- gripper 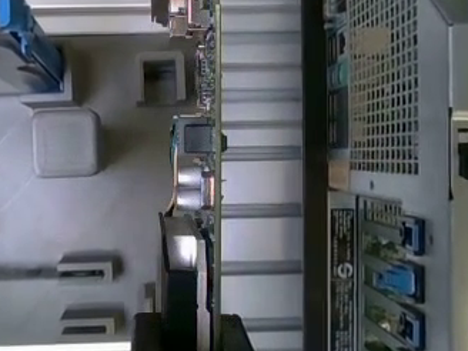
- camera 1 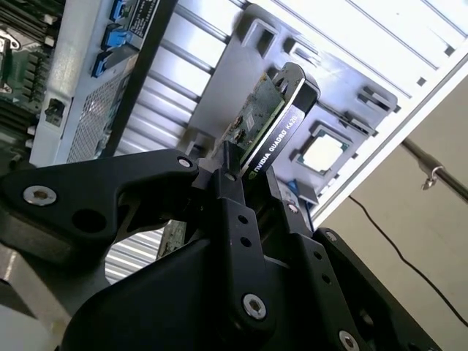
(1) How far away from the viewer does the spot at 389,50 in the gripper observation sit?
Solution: 0.282 metres
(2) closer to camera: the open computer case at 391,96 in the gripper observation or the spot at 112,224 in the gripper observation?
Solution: the open computer case at 391,96 in the gripper observation
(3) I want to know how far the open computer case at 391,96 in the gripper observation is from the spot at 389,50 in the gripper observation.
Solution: 0.022 metres
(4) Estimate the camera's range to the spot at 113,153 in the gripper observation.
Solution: 0.370 metres
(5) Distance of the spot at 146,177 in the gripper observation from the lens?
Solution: 0.375 metres
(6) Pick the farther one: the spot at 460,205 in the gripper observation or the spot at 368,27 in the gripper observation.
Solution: the spot at 368,27 in the gripper observation
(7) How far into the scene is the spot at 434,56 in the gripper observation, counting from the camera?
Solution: 0.238 metres
